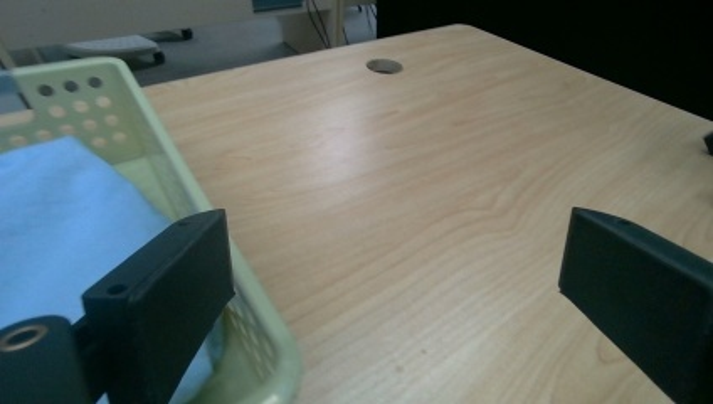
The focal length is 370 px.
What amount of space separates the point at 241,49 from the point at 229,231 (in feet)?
6.643

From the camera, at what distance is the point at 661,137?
39.7 centimetres

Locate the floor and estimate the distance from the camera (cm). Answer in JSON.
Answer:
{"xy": [229, 54], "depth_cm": 195.2}

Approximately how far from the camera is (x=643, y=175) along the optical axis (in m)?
0.340

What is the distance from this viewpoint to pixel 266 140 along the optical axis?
1.144 feet

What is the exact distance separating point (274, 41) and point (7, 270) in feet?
7.244

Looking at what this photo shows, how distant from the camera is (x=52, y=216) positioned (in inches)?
8.31

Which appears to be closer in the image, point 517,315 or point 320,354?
point 320,354

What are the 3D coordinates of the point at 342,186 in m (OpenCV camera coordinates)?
(-0.013, -0.013, 0.305)

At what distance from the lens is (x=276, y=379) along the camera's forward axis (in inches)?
4.33

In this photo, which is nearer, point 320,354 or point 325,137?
point 320,354

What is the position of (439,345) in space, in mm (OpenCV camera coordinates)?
(47, 82, 209)

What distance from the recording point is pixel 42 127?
0.266 metres

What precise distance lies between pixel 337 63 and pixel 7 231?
0.392 m

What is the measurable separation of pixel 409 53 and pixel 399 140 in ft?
0.768

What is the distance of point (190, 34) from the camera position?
208.5 cm

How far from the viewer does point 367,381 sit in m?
0.193

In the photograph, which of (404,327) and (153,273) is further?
(404,327)
